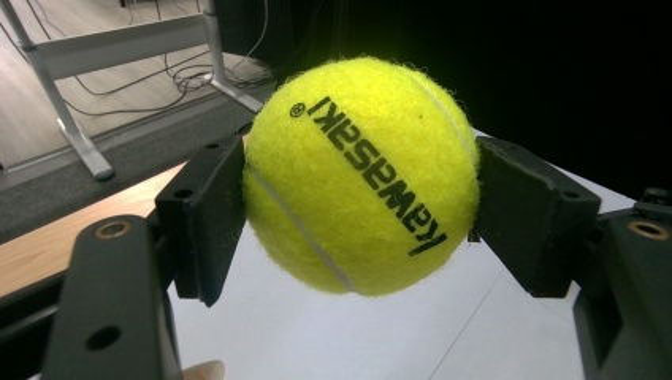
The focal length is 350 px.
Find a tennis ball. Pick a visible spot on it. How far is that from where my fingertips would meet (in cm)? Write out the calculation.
Where the fingertips would meet: at (350, 175), depth: about 10.8 cm
Tennis ball: at (360, 184), depth: about 8.8 cm
Ahead = object depth - fingertip depth = 8.8 - 10.8 = -2.0 cm
Right of the fingertips: about 0.2 cm
Down from the fingertips: about 0.3 cm
Distance = sqrt(ahead^2 + right^2 + down^2) = sqrt((-2.0)^2 + 0.2^2 + 0.3^2) = 2.0 cm
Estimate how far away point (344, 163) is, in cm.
8.8
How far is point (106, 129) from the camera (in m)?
1.650
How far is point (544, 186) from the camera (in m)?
0.079
